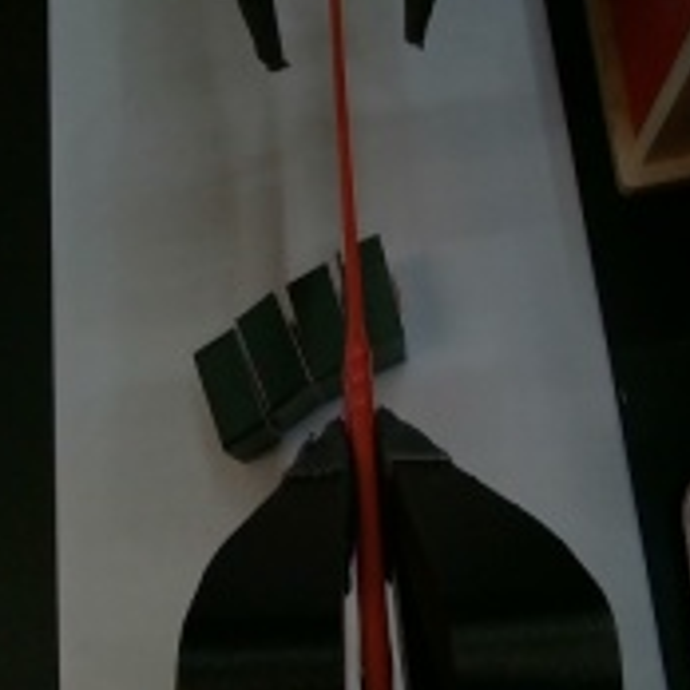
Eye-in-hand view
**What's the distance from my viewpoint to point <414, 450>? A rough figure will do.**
approximately 11 centimetres

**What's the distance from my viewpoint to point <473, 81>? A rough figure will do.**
approximately 33 centimetres

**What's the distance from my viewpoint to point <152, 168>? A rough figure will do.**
approximately 34 centimetres

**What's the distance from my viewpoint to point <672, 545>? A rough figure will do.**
approximately 27 centimetres

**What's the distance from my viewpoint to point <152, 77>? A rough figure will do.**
approximately 36 centimetres

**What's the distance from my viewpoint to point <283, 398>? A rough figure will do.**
approximately 27 centimetres

